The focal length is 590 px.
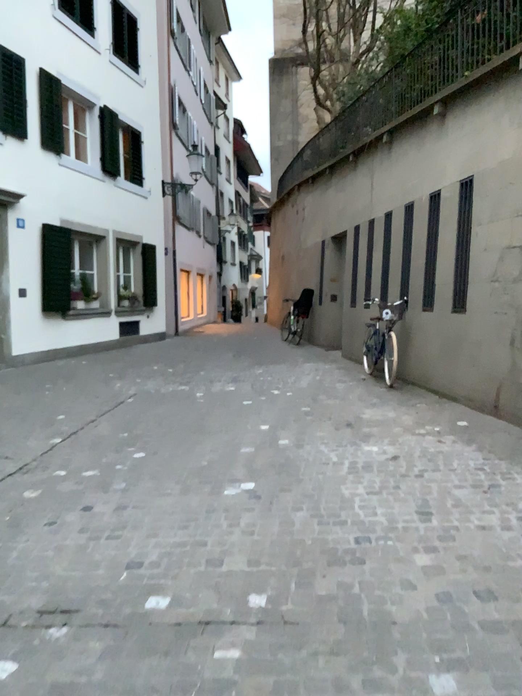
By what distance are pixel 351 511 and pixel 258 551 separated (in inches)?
29.4

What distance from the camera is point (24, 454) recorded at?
196 inches

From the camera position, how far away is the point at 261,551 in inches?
118

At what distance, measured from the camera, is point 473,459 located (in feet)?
14.6

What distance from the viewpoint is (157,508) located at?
3.68 m

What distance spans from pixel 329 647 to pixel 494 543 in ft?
4.10

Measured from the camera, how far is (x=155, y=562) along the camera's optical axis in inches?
115

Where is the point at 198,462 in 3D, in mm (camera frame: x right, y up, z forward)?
(-490, -973, 4672)

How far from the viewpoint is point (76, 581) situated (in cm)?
277

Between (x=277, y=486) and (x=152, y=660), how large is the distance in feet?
6.46

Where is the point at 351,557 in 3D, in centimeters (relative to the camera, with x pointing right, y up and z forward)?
(45, -107, 289)

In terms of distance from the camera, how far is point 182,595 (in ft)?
8.49

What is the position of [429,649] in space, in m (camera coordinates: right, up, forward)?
(0.62, -1.13, 2.14)

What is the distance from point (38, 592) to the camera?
8.84 ft

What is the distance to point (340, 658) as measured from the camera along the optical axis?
2.11m
